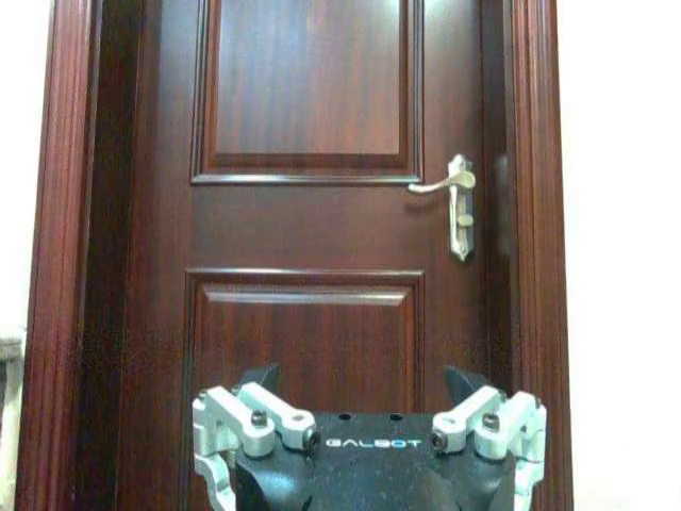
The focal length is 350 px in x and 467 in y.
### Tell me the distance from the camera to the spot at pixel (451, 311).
0.62 m.

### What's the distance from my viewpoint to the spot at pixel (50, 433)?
0.51 m.

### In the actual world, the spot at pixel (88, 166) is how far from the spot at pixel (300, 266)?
0.36 m.

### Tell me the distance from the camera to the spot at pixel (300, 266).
0.64 m.

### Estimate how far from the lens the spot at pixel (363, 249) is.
0.64 m.

